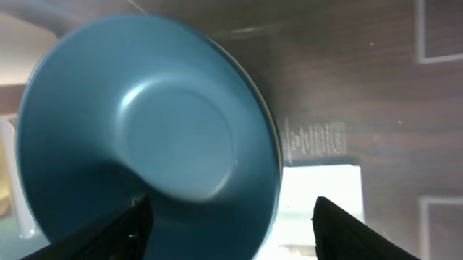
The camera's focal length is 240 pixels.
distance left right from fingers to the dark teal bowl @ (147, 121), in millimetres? Left by 70 mm.
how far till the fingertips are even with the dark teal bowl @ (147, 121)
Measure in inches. Approx. 4.4 in.
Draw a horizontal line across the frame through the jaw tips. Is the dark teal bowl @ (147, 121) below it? No.
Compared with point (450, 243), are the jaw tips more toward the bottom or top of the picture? Top.
